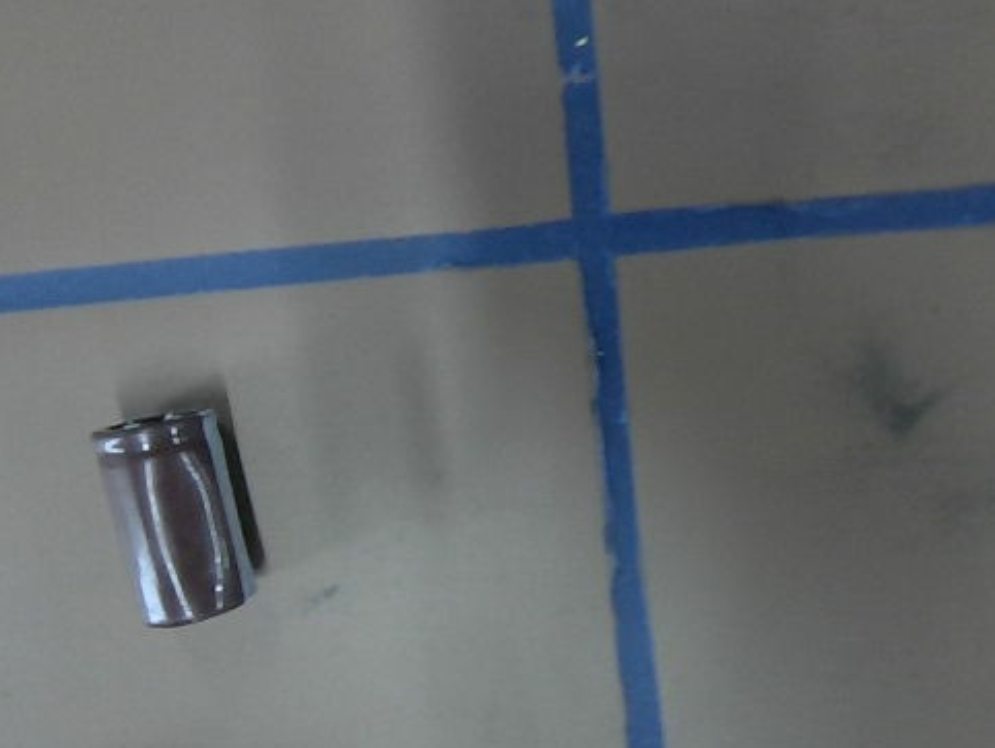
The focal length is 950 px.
(1) Let me know the depth of the capacitor.
Solution: 23.4 cm.
(2) In the real world, how long is the capacitor?
Solution: 5.2 cm.
